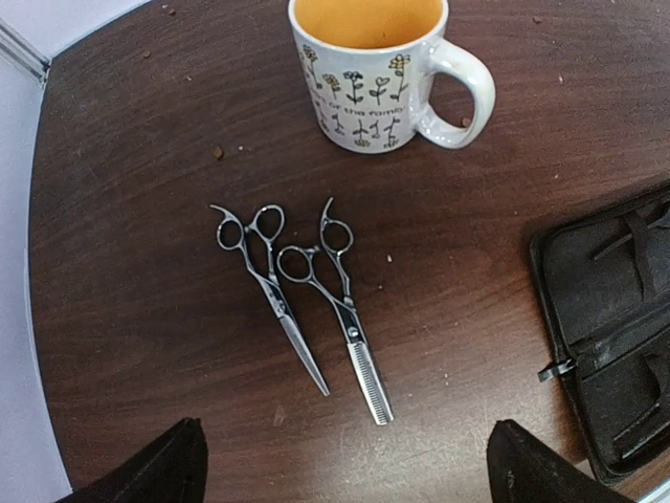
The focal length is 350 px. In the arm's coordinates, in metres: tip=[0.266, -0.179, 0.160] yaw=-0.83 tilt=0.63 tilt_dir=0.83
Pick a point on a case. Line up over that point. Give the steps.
Case: at (601, 266)
Spot straight below the gripper: (360, 380)
Gap right in the image ≈ 0.192 m
Gap up in the image ≈ 0.077 m
Image right, in the arm's axes = (cos(yaw), sin(yaw)) = (cos(-0.83), sin(-0.83)) = (0.675, -0.738)
Image up, in the arm's axes = (-sin(yaw), cos(yaw)) = (0.738, 0.675)
Move = gap right · image right + gap up · image up = 0.192 · (0.675, -0.738) + 0.077 · (0.738, 0.675) = (0.186, -0.090) m
Target = tip + move = (0.266, -0.179) + (0.186, -0.090) = (0.452, -0.269) m
Length of the move = √(0.186² + (-0.090)²) = 0.207 m
Lined up before the move (within 0.02 m)? 0.207 ≥ 0.02, so no
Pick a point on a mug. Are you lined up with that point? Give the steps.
Mug: at (373, 55)
Spot straight below the gripper: (360, 380)
Gap right in the image ≈ 0.011 m
Gap up in the image ≈ 0.161 m
Image right, in the arm's axes = (cos(yaw), sin(yaw)) = (cos(-0.83), sin(-0.83)) = (0.675, -0.738)
Image up, in the arm's axes = (-sin(yaw), cos(yaw)) = (0.738, 0.675)
Move = gap right · image right + gap up · image up = 0.011 · (0.675, -0.738) + 0.161 · (0.738, 0.675) = (0.126, 0.101) m
Target = tip + move = (0.266, -0.179) + (0.126, 0.101) = (0.392, -0.078) m
Length of the move = √(0.126² + 0.101²) = 0.161 m
Lined up (within 0.02 m)? 0.161 ≥ 0.02, so no
